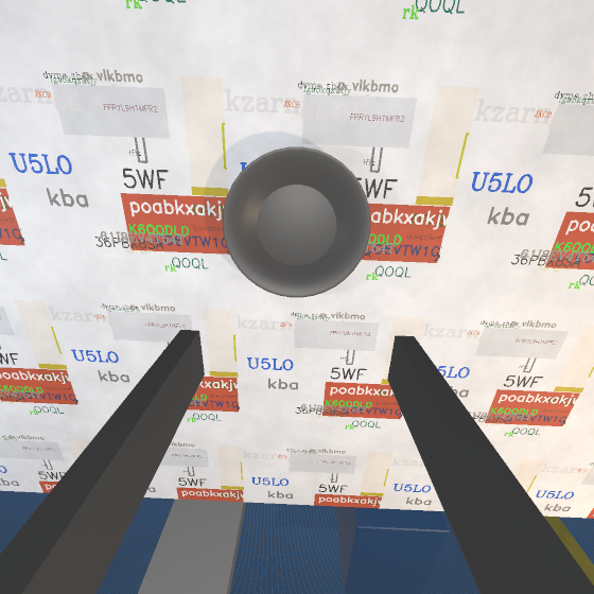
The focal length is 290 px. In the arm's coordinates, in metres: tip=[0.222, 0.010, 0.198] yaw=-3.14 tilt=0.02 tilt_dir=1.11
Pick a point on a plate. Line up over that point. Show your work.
Plate: pixel (296, 222)
Going straight down, the gripper lands at: (301, 229)
Offset right in the picture ≈ -0.007 m
Offset up in the picture ≈ 0.008 m
Picture right, in the arm's axes = (cos(yaw), sin(yaw)) = (cos(-3.14), sin(-3.14)) = (-1.000, -0.002)
Picture up, in the arm's axes = (-sin(yaw), cos(yaw)) = (0.002, -1.000)
Move = offset right × picture right + offset up × picture up = -0.007 × (-1.000, -0.002) + 0.008 × (0.002, -1.000) = (0.007, -0.008) m
New position = tip + move = (0.222, 0.010) + (0.007, -0.008) = (0.229, 0.002) m
Length of the move = √(0.007² + (-0.008)²) = 0.011 m
Lined up before the move (within 0.02 m)? 0.011 < 0.02, so yes
